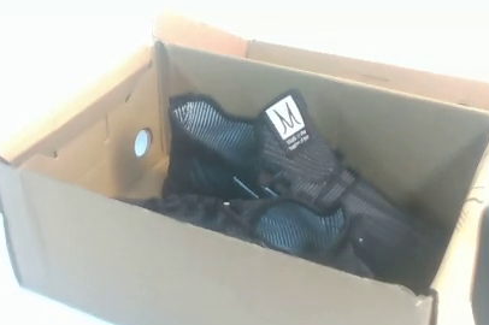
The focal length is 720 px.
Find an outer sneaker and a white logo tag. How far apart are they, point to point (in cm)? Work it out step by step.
Outer sneaker: at (272, 154), depth ≈ 56.2 cm
White logo tag: at (286, 117), depth ≈ 56.8 cm
Gap across the image ≈ 3.1 cm
Depth gap = 56.8 − 56.2 = 0.6 cm
Total distance = √(gap across the image² + depth gap²) = √(3.1² + 0.6²) = 3.2 cm
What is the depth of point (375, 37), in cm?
79.0
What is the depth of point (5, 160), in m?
0.498
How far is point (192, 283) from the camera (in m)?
0.468
